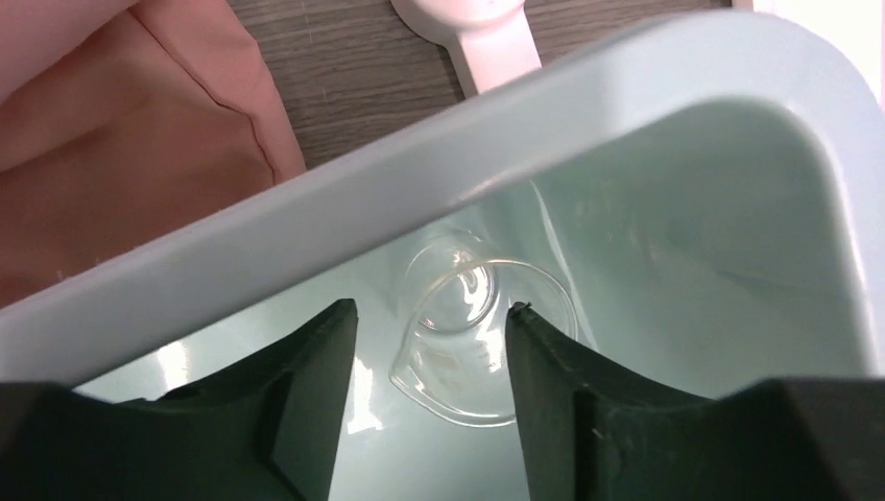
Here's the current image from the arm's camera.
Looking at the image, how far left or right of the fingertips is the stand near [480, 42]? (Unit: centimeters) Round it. My estimate is 2 cm to the right.
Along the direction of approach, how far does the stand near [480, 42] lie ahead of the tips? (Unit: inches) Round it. Looks like 4 in.
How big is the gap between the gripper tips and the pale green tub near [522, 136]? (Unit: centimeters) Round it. Close to 9 cm.
